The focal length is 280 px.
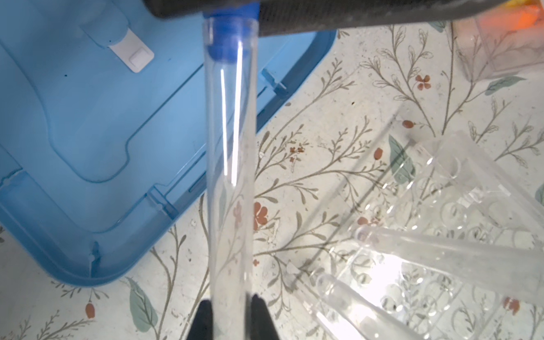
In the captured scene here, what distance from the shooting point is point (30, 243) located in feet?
0.47

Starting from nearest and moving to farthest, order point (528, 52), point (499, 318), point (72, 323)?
point (72, 323) < point (499, 318) < point (528, 52)

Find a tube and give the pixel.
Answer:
[230, 166]

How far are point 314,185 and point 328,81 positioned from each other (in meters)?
0.07

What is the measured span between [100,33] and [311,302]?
0.717ft

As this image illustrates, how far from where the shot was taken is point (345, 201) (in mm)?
199

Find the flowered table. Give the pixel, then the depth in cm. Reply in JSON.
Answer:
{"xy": [326, 103], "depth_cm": 20.4}

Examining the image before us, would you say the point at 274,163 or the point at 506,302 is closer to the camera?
the point at 274,163

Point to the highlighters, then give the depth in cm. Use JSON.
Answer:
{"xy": [538, 8], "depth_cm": 22.1}

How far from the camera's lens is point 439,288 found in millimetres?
205

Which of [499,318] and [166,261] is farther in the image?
[499,318]

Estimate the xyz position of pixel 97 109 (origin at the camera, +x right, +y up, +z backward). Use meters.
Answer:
(-0.116, 0.037, -0.166)

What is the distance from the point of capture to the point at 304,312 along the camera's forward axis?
0.19 m

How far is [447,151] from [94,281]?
0.810 ft

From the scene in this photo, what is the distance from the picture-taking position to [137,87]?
172 mm

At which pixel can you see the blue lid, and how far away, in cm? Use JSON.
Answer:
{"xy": [6, 81], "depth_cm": 15.5}

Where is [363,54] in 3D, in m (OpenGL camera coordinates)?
(0.065, 0.080, -0.213)

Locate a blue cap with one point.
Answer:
(232, 43)

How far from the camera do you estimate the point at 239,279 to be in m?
0.09

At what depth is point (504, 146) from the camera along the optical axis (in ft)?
0.74

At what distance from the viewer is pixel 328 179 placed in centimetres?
19.8

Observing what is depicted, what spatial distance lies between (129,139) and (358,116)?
159 mm

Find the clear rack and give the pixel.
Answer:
(453, 200)
